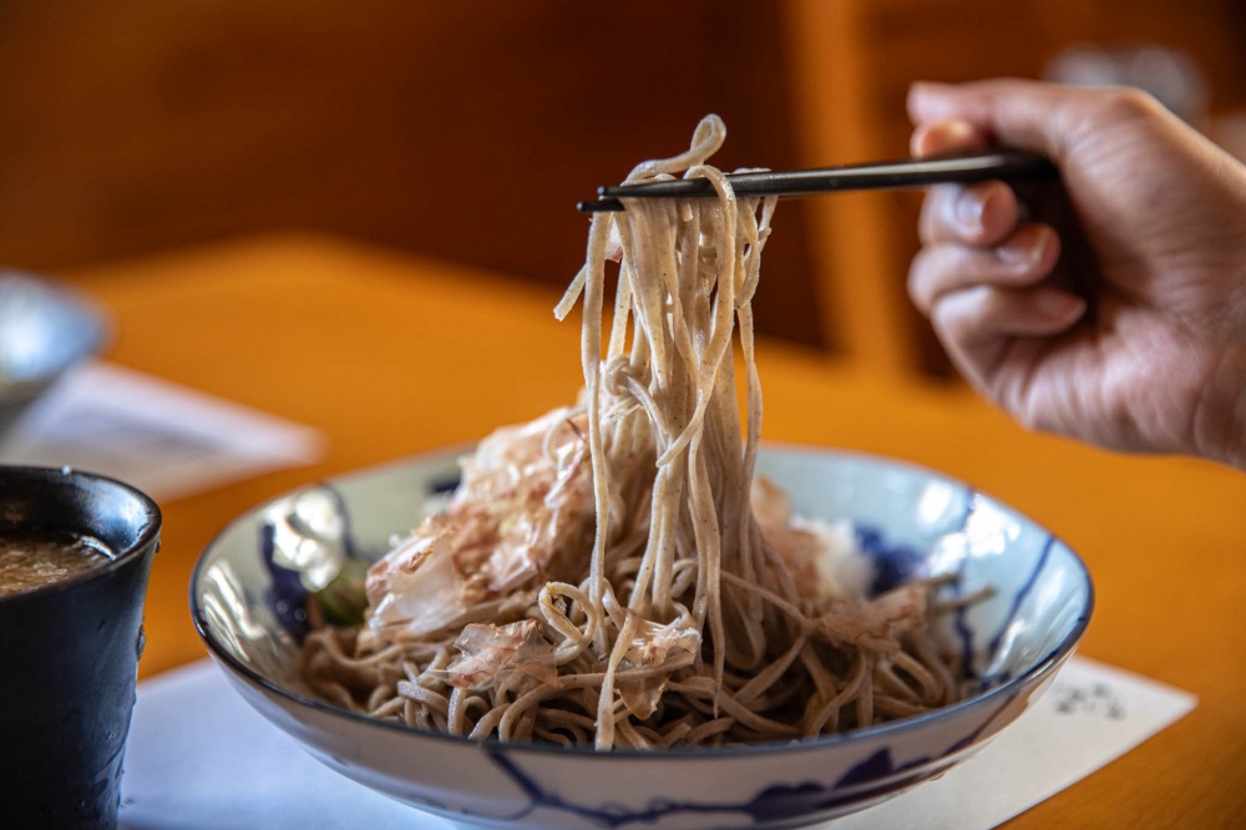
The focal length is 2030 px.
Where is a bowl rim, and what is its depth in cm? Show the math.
Position in the image: (637, 753)
Edge pixels: (201, 634), (1073, 647)
Apparent span = √((1073 − 201)² + (647 − 634)²) = 872 px
True span ≈ 20.2 cm
Distance from the camera = focal length × true span / apparent span = 2030 × 20.2 / 872 = 47.0 cm
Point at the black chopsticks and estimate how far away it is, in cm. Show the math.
Position in the image: (842, 177)
Edge pixels: (581, 203), (1048, 162)
Apparent span = √((1048 − 581)² + (203 − 162)²) = 469 px
True span ≈ 13.3 cm
Distance from the camera = focal length × true span / apparent span = 2030 × 13.3 / 469 = 57.6 cm
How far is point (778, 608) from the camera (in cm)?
55.8
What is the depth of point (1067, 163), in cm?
67.8
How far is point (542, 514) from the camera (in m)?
0.564
